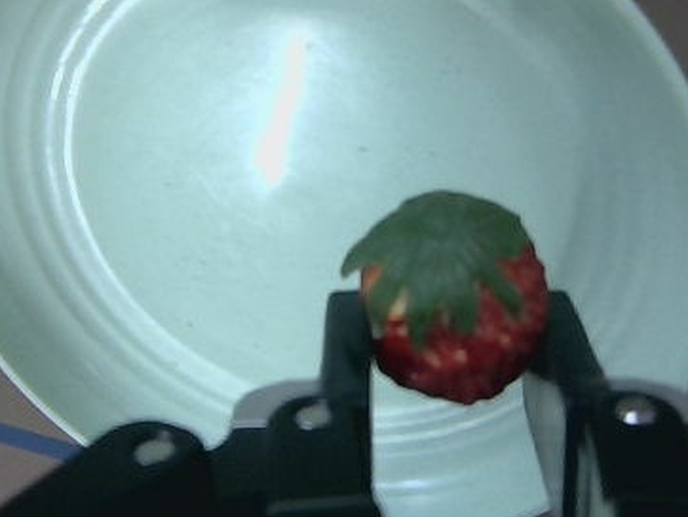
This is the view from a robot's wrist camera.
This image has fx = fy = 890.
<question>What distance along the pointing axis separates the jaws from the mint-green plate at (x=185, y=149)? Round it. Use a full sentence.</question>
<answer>The forward offset of the mint-green plate at (x=185, y=149) from the gripper's fingertips along the tool axis is 7 cm.</answer>
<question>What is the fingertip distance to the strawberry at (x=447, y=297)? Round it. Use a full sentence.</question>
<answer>The strawberry at (x=447, y=297) sits 4 cm from the gripper's fingertips.</answer>
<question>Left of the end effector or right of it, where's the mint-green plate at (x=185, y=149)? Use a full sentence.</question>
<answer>To grasp the mint-green plate at (x=185, y=149), the jaws have to slide left.</answer>
